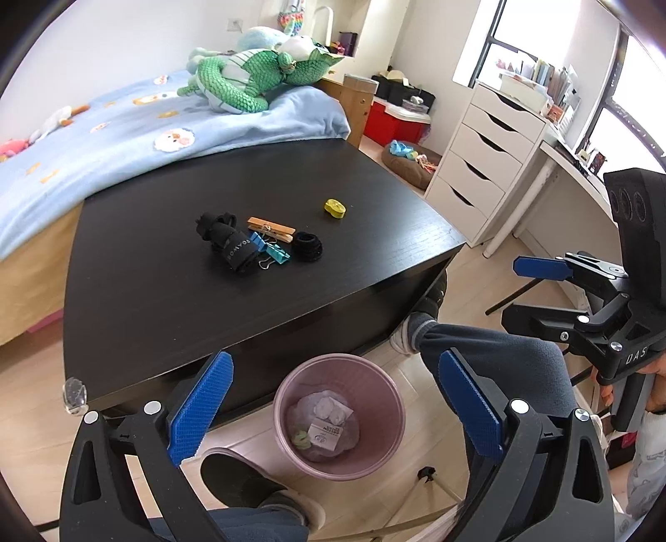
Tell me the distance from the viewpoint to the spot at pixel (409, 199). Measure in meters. about 0.43 meters
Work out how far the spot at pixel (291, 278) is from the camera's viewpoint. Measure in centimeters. about 27 centimeters
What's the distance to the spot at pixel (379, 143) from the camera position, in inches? about 62 inches
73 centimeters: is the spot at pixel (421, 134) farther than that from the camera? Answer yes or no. yes
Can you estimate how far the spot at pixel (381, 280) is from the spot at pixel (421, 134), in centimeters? about 172 centimeters
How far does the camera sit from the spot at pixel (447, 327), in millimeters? about 476 millimeters
